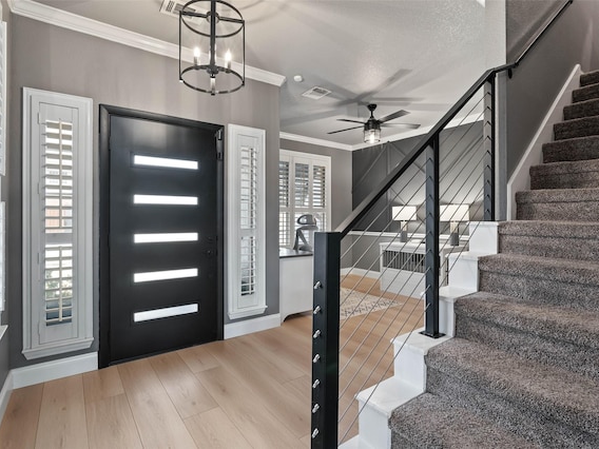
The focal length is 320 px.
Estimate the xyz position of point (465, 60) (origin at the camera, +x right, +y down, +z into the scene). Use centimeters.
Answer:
(164, -162, 328)

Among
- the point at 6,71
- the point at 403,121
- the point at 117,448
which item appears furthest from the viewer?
the point at 403,121

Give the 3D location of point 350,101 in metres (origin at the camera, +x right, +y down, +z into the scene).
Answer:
(0.67, -1.63, 4.33)

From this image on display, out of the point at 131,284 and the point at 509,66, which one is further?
the point at 131,284

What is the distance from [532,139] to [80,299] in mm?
3577

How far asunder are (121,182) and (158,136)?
0.52 metres

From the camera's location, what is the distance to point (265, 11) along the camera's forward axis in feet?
7.91

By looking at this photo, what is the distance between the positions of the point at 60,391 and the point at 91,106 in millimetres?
2108

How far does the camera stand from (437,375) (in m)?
1.42

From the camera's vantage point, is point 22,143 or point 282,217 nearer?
point 22,143

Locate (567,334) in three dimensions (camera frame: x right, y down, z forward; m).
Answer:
(1.00, 0.41, 1.26)

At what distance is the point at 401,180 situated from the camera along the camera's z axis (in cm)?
624

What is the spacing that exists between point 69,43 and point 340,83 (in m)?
2.60

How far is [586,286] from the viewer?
4.73 feet

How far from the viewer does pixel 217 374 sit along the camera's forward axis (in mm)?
2457

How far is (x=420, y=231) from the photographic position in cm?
583

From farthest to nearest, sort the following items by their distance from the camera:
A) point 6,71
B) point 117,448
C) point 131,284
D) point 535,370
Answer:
point 131,284 > point 6,71 > point 117,448 > point 535,370

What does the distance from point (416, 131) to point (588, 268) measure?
4.84 metres

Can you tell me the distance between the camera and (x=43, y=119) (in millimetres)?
2293

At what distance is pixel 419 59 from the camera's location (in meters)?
3.23

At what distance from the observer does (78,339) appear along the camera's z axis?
7.91 feet

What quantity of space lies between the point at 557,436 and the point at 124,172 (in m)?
2.99

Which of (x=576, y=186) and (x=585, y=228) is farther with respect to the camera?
(x=576, y=186)
